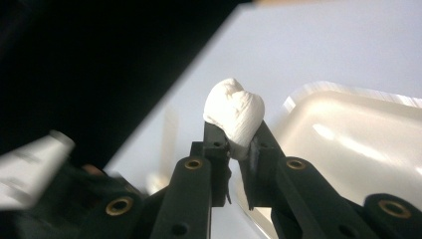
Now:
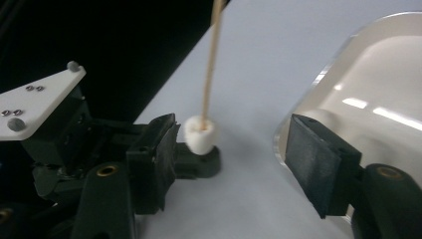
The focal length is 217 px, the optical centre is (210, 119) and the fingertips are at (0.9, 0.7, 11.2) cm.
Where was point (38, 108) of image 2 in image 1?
[38, 179]
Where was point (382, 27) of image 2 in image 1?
[311, 98]
